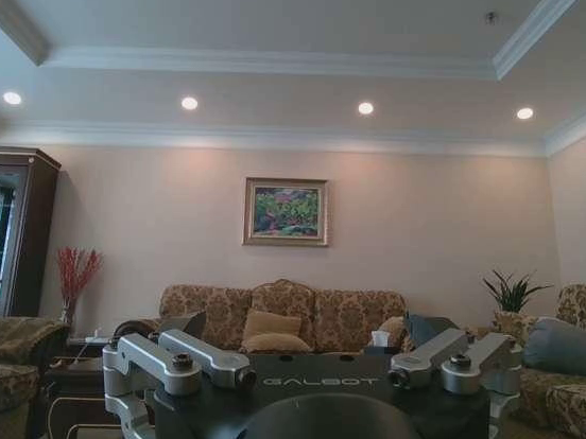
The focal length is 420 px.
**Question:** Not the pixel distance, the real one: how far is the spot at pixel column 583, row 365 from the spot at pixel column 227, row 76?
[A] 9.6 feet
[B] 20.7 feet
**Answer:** [A]

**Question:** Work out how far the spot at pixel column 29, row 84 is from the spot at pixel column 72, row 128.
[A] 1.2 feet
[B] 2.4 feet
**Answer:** [B]

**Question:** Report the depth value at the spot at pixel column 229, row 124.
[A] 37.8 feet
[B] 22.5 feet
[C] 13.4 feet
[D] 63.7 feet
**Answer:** [C]

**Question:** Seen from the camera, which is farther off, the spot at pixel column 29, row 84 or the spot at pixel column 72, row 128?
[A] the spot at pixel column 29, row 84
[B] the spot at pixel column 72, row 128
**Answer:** [B]

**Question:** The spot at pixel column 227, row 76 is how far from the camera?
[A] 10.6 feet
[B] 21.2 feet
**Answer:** [A]

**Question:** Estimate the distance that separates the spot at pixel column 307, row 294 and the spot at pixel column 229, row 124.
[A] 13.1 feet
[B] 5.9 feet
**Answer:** [B]

